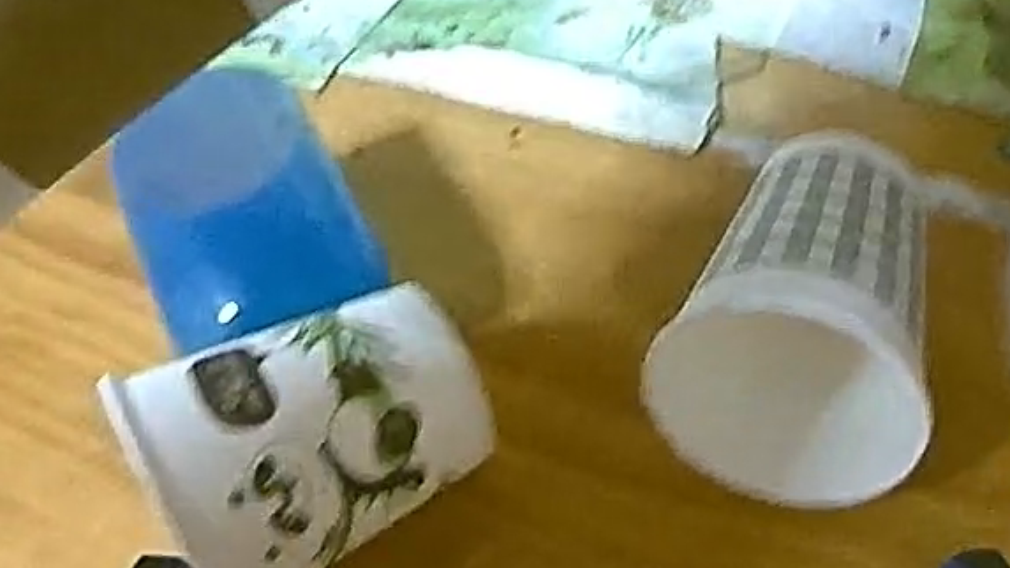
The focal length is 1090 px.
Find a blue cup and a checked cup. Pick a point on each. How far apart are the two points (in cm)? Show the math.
Blue cup: at (251, 203), depth ≈ 30.5 cm
Checked cup: at (806, 321), depth ≈ 24.1 cm
Difference in the image plane ≈ 14.9 cm
Depth difference = 30.5 - 24.1 = 6.4 cm
Distance = sqrt(difference in the image plane^2 + depth difference^2) = sqrt(14.9^2 + 6.4^2) = 16.2 cm
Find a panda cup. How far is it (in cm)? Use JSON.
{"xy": [295, 445], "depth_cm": 24.2}
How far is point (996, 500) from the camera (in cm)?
27.6
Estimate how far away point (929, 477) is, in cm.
28.3
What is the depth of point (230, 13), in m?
0.171
